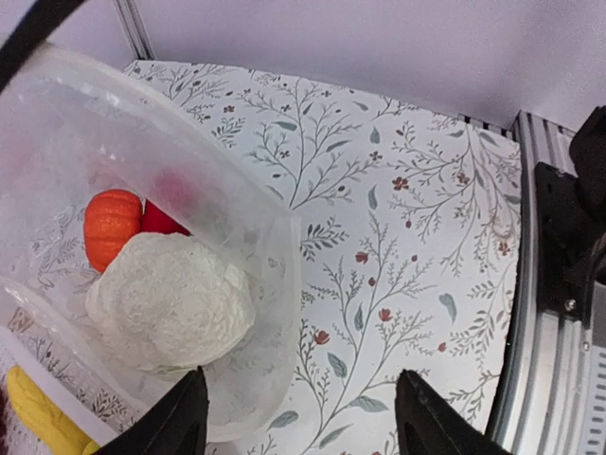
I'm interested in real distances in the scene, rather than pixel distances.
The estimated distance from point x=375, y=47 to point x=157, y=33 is 17.2 inches.
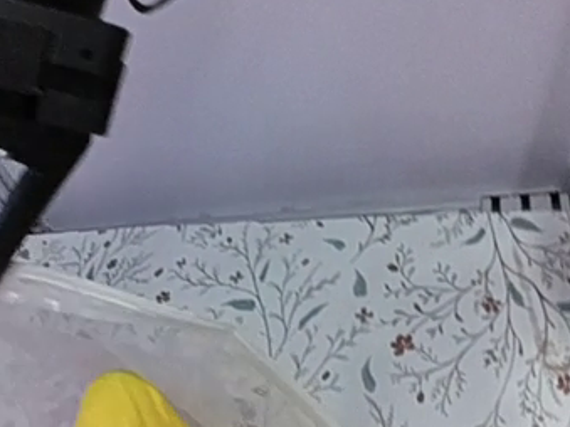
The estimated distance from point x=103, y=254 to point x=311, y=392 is 13.1 inches.
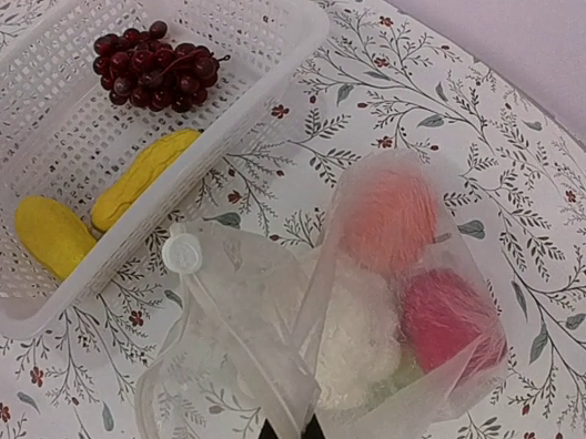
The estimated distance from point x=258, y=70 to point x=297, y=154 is 4.0 inches.
